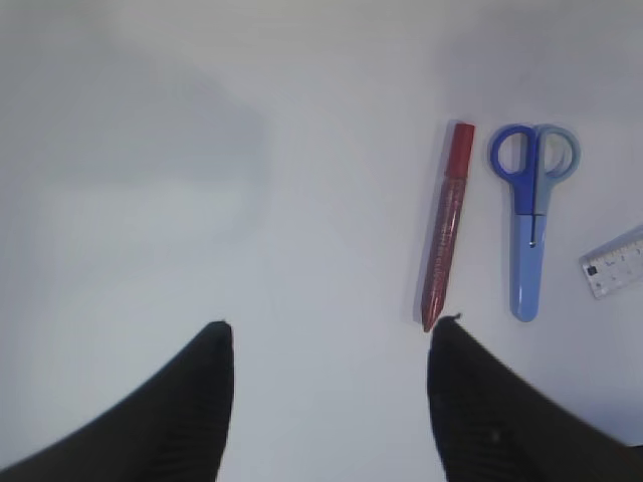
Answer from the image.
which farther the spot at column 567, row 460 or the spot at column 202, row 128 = The spot at column 202, row 128.
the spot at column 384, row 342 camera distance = 0.321 meters.
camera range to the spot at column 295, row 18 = 0.303 meters.
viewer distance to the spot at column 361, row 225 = 0.314 meters.
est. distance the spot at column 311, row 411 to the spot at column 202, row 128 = 0.194 meters.
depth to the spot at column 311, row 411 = 0.324 meters.
